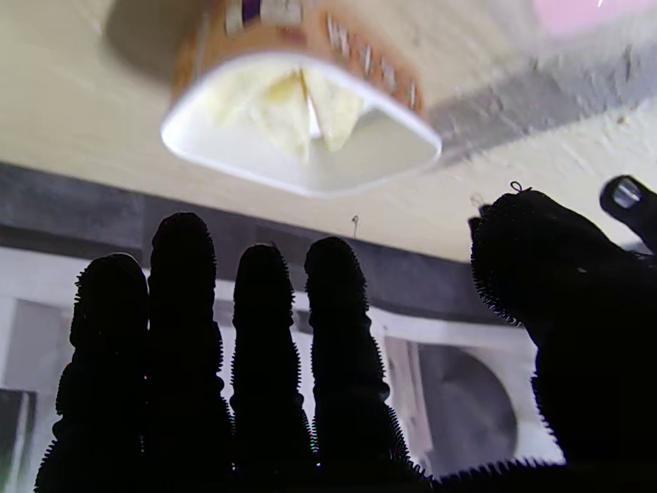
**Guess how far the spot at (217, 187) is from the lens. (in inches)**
17.2 inches

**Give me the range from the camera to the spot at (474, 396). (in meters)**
0.893 meters

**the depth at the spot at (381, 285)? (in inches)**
29.7 inches

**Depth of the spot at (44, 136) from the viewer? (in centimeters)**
29.4 centimeters

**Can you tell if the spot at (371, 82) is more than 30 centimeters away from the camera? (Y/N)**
N

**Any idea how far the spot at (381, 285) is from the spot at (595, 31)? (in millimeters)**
563 millimeters

